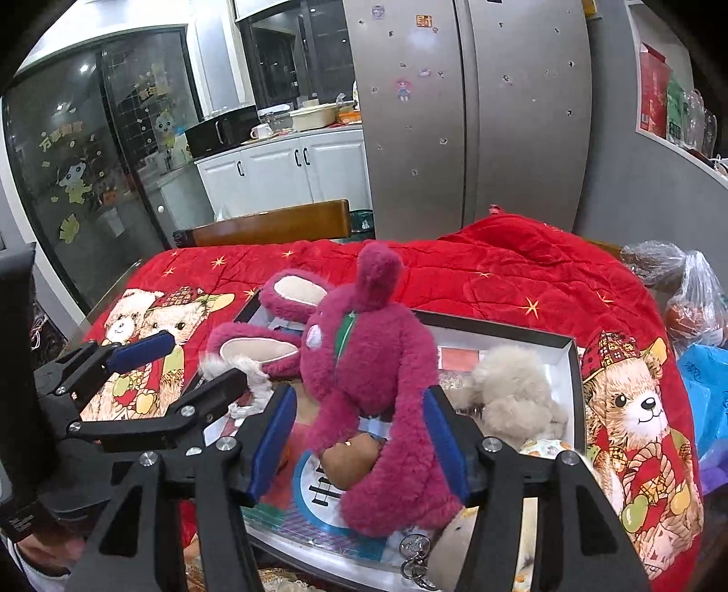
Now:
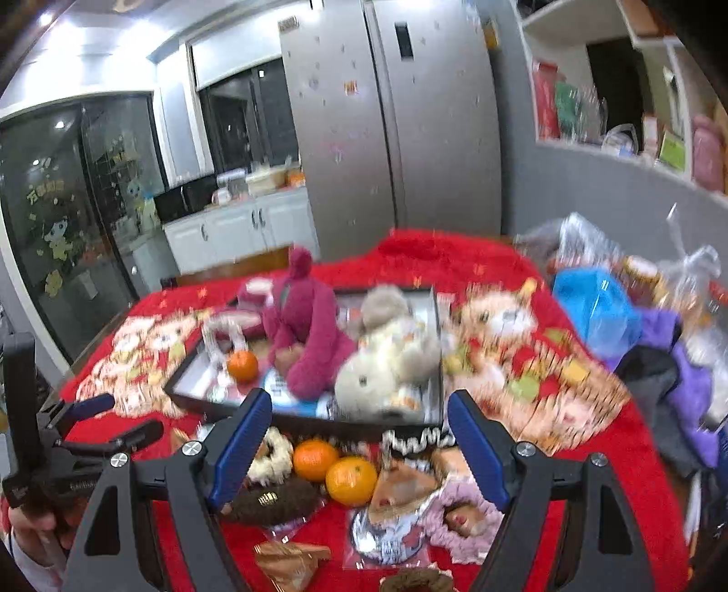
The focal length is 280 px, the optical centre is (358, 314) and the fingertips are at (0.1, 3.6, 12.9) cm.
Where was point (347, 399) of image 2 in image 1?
[446, 570]
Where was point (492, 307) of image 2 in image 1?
[631, 386]
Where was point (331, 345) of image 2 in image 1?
[427, 465]
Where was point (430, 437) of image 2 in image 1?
out of view
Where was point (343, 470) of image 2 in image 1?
out of view
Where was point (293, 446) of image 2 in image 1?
out of view
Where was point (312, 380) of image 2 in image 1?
[388, 521]
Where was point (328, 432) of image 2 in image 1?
out of view
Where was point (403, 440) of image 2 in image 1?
out of view
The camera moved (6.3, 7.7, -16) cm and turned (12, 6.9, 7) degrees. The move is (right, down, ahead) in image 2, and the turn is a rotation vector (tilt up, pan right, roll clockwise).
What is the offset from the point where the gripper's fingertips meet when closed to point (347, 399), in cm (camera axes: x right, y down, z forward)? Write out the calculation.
Match in image 1: (446, 570)
Lens distortion: too large to triangulate
Depth: about 22.2 cm
Right of the camera: about -0.9 cm
Down from the camera: about 6.9 cm
From the fingertips = (right, down, depth) - fingertips = (-0.9, 6.9, 22.2) - (0.1, 3.6, 12.9) = (-1.0, 3.3, 9.3) cm
Would closing now pinch that exact spot? no
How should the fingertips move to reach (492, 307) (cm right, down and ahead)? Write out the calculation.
Match in image 1: (631, 386)
Lens distortion: too large to triangulate
Depth: about 33.0 cm
Right of the camera: about 17.2 cm
Down from the camera: about -0.9 cm
From the fingertips = (right, down, depth) - fingertips = (17.2, -0.9, 33.0) - (0.1, 3.6, 12.9) = (17.1, -4.5, 20.1) cm
Would closing now pinch that exact spot? no
